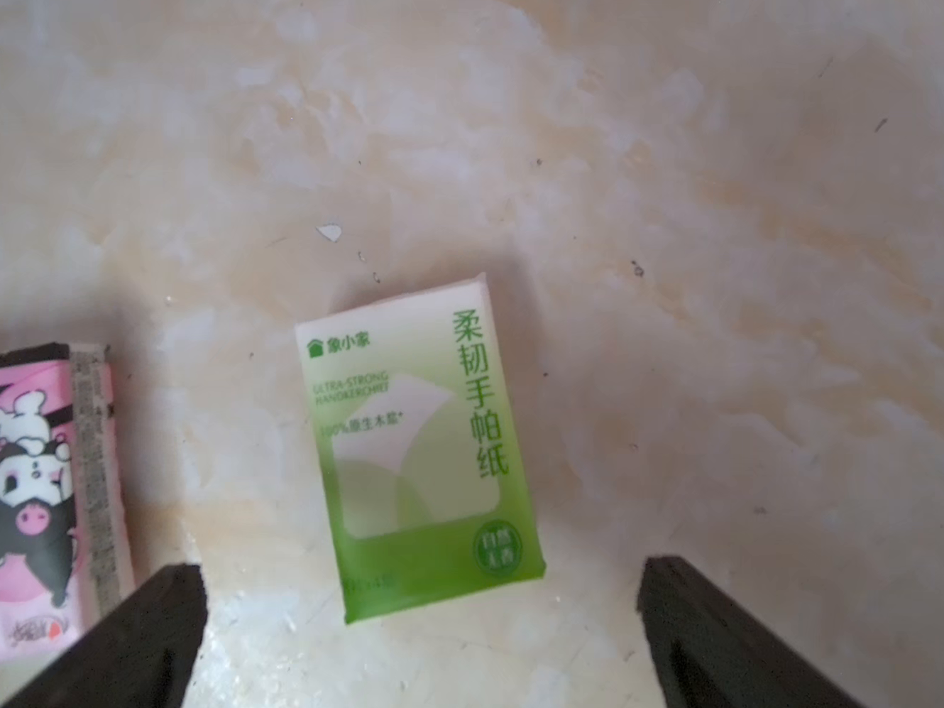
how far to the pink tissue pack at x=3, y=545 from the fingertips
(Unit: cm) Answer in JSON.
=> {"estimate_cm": 10.7}
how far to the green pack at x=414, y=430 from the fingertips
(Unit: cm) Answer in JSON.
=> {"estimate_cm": 3.8}
